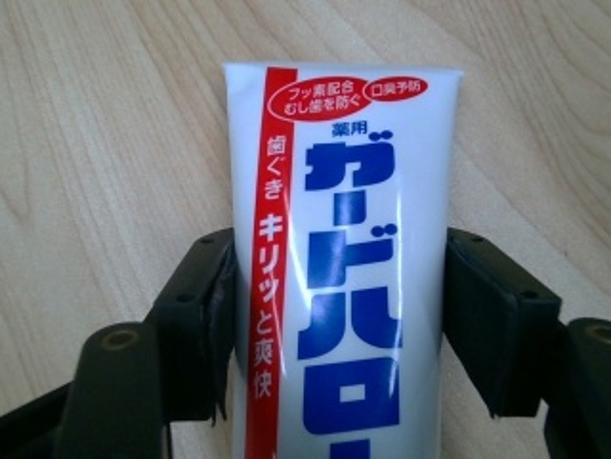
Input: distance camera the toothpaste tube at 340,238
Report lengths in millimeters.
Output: approximately 79 mm
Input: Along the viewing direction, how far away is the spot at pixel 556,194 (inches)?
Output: approximately 4.5 in
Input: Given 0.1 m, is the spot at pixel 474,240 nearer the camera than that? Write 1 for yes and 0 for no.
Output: 1
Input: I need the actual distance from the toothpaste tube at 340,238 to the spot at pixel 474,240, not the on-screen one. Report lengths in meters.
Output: approximately 0.029 m
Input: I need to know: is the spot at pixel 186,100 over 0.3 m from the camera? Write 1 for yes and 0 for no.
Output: 0
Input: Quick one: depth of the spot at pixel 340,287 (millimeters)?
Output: approximately 78 mm
